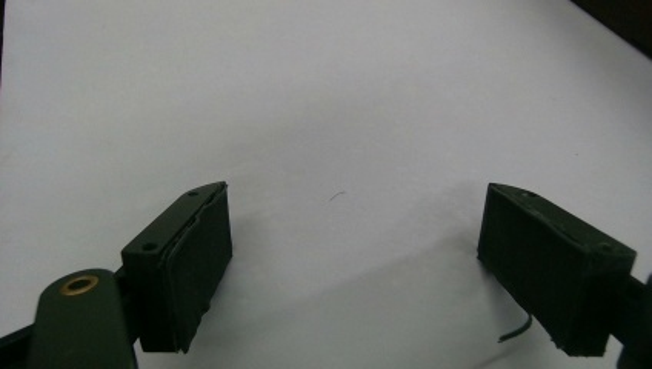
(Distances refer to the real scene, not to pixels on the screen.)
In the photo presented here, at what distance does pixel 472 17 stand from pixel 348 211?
11.3cm

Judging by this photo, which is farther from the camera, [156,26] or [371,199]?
[156,26]

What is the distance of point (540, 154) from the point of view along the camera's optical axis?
0.119 m

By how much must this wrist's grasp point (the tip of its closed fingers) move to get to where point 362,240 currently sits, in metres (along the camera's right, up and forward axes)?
(0.002, -0.010, -0.009)

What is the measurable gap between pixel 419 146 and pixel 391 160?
12mm

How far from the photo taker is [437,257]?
10.2 centimetres

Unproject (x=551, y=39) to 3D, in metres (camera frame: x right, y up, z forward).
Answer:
(0.099, 0.064, 0.146)

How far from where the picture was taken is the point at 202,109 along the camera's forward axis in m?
0.129

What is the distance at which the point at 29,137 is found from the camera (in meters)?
0.123

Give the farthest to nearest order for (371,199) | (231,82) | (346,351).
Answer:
(231,82) → (371,199) → (346,351)

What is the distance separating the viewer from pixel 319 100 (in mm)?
130

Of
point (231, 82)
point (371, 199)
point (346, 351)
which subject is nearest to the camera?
point (346, 351)

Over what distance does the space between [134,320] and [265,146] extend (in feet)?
0.237

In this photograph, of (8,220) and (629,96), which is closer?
(8,220)

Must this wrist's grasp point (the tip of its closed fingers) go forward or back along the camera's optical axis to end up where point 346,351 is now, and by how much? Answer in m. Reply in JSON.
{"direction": "back", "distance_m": 0.023}

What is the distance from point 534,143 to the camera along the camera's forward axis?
121 millimetres

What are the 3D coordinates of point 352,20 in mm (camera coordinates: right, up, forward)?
(12, 75, 152)

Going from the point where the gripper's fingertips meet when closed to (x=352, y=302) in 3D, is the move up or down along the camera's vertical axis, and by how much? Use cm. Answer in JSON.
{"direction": "down", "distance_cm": 2.6}

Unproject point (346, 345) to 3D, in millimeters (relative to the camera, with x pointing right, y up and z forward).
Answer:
(6, -44, 91)

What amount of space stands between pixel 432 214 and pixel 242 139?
0.072 metres

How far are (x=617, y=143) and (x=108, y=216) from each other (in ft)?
0.589

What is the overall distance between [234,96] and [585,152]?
132 mm

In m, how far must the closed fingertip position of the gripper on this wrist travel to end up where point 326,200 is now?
0.010

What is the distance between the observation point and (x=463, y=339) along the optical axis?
91 mm

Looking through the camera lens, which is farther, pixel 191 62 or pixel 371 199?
pixel 191 62

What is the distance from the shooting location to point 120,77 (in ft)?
0.448

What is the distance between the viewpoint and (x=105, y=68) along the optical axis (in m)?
0.139
